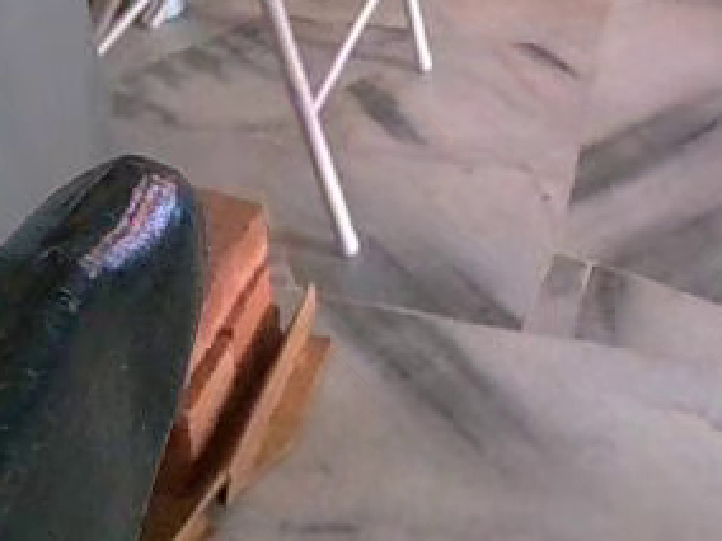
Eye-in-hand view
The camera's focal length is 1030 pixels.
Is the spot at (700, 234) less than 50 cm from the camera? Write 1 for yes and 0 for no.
0
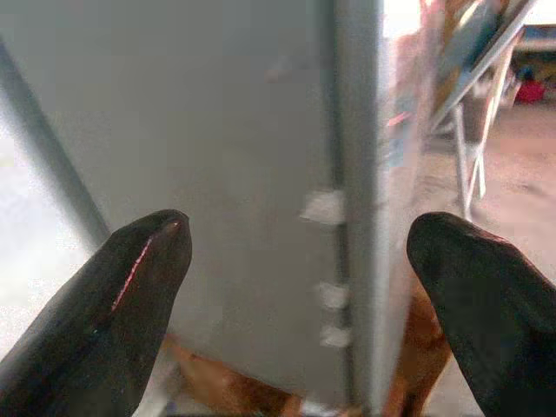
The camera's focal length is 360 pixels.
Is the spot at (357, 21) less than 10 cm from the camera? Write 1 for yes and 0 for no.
0
